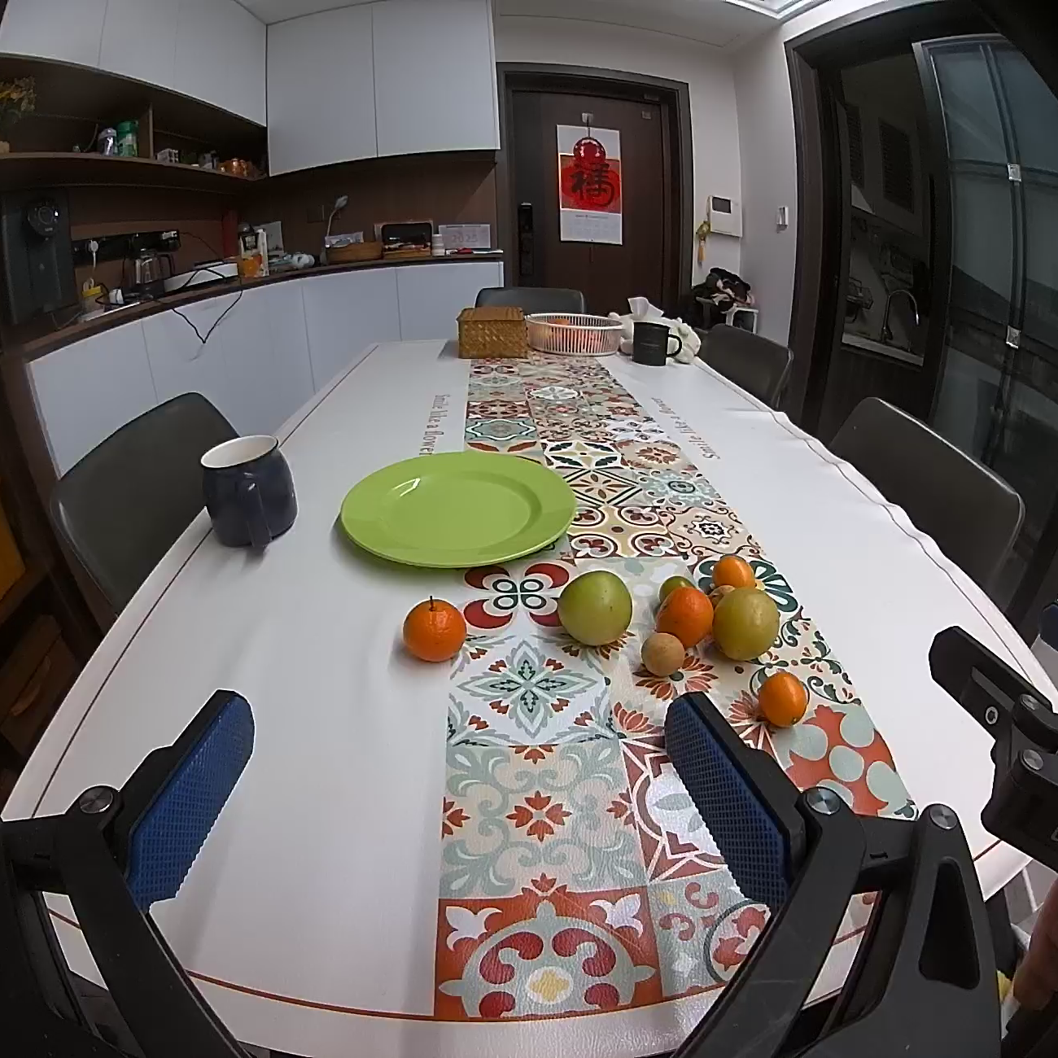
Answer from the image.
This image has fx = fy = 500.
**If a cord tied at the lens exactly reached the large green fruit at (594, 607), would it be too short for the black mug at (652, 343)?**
yes

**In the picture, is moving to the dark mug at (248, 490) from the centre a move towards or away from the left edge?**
towards

